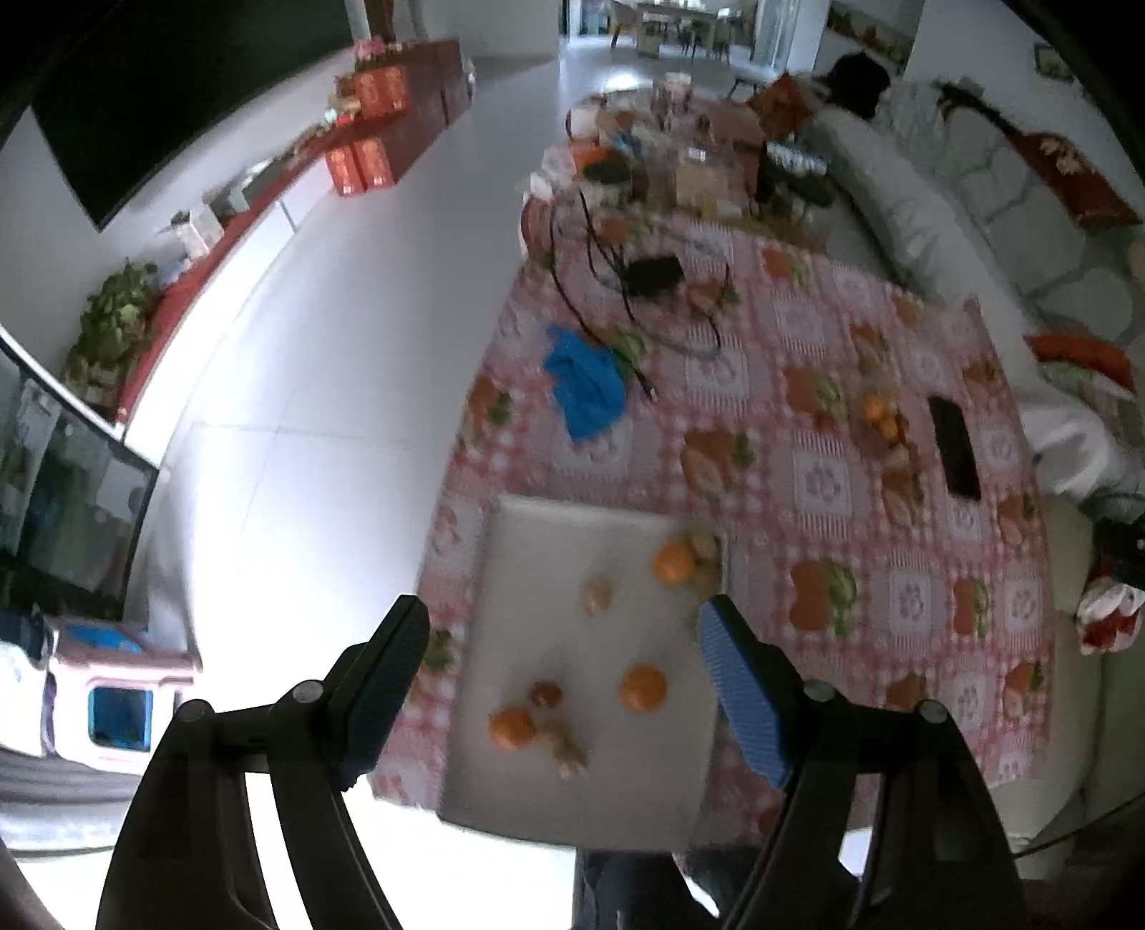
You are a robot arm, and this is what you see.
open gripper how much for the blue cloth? 6.7 centimetres
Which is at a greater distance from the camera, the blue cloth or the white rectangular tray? The blue cloth
